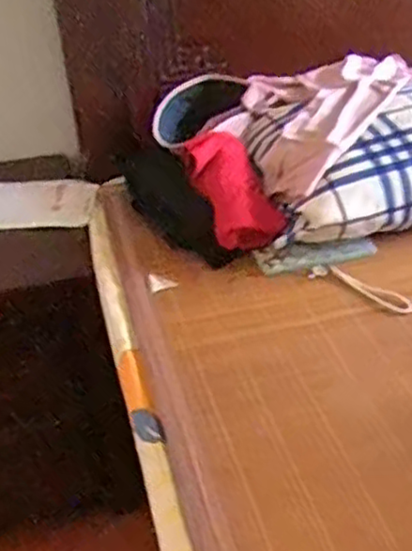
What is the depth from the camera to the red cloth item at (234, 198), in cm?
95.6
